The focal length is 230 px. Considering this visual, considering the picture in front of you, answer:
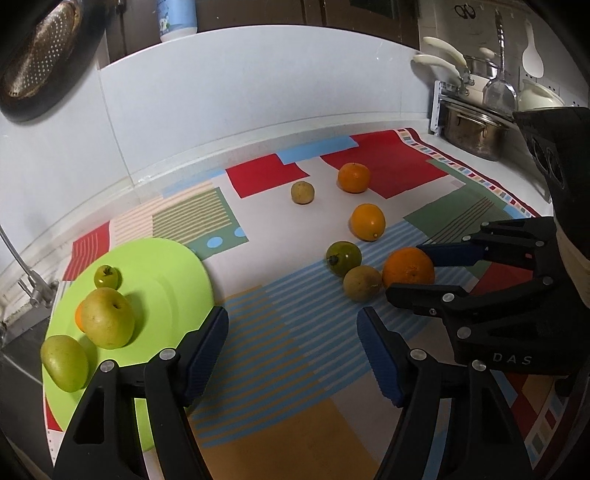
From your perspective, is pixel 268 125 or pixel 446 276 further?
pixel 268 125

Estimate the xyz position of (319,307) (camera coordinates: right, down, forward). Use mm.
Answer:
(20, 42, 164)

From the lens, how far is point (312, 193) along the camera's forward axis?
0.257 metres

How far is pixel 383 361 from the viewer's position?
0.242 ft

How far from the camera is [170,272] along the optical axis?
0.603ft

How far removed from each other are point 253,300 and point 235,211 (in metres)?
0.133

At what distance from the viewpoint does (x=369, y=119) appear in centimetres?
41.1

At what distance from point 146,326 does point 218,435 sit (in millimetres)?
106

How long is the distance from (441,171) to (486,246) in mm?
272

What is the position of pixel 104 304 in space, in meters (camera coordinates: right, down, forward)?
(-0.138, 0.039, 0.120)

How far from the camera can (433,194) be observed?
0.265 meters

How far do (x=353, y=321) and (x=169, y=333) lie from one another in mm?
137

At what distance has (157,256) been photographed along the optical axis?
19.8 centimetres

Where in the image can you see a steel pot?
(470, 129)

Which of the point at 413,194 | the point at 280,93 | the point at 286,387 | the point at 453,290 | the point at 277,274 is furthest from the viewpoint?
the point at 280,93

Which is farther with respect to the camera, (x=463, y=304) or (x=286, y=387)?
(x=286, y=387)

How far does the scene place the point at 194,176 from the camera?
318mm

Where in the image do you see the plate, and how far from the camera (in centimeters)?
[173, 280], 17.8 centimeters

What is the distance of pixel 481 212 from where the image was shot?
23.1cm
